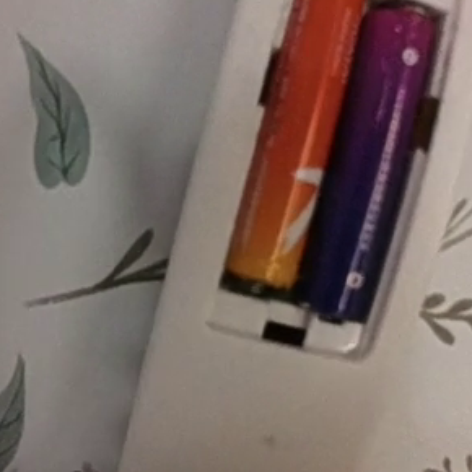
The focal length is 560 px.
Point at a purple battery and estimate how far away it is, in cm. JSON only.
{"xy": [368, 170], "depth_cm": 7.0}
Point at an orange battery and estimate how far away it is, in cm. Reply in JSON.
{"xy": [313, 61], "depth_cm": 6.8}
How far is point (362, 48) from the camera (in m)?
0.07
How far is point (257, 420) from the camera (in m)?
0.07
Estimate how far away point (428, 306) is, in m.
0.09
